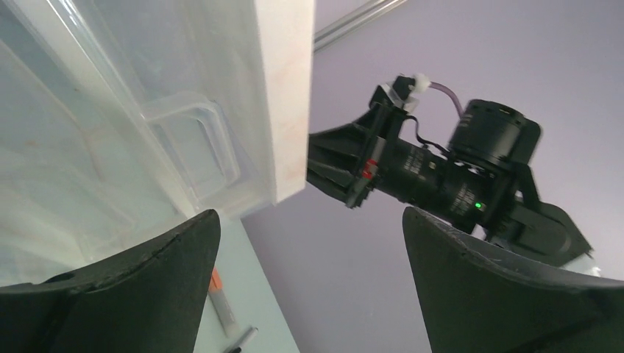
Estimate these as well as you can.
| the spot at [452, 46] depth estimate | 0.681 meters |
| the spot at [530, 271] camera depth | 0.073 meters |
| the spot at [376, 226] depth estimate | 0.690 meters |
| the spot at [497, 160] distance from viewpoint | 0.285 meters |
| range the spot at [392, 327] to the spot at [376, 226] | 0.218 meters |
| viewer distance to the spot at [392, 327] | 0.672 meters |
